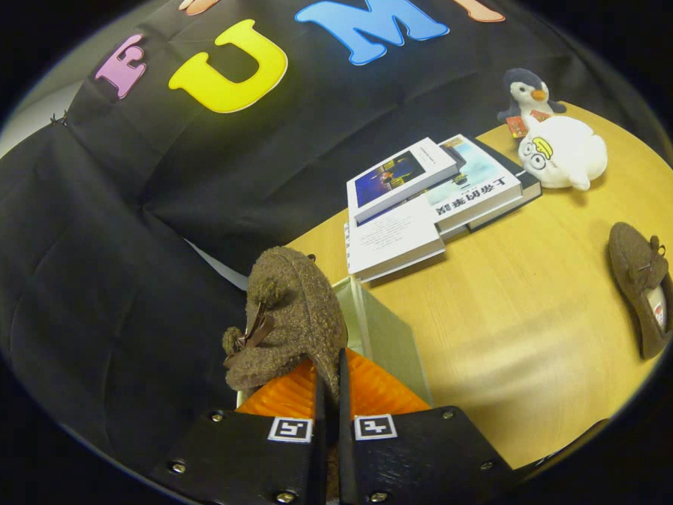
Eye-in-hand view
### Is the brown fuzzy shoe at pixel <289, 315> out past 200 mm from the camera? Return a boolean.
false

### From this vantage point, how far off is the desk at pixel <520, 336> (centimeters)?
23

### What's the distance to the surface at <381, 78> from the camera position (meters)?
0.48

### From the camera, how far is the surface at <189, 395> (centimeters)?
55

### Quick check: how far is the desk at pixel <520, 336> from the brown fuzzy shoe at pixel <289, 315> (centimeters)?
30

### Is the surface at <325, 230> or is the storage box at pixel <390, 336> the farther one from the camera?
surface at <325, 230>

